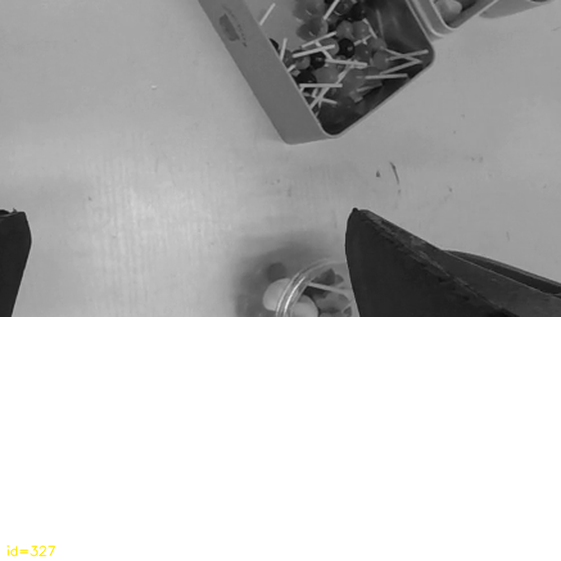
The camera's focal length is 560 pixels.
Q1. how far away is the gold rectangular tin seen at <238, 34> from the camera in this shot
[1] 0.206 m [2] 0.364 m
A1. 2

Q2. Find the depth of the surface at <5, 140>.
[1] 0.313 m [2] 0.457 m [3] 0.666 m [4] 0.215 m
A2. 1

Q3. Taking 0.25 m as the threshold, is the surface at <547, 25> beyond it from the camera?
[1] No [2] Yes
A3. 2

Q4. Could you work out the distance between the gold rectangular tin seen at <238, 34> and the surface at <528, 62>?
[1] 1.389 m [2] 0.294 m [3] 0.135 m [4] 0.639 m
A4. 2

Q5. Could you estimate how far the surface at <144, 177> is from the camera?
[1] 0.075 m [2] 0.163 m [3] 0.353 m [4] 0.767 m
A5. 3

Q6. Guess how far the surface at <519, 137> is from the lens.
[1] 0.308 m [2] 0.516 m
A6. 2

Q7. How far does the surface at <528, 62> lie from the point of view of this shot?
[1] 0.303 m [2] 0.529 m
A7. 2

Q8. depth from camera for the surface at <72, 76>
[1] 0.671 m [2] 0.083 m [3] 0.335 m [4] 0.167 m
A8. 3

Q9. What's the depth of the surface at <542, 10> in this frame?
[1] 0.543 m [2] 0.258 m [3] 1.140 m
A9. 1

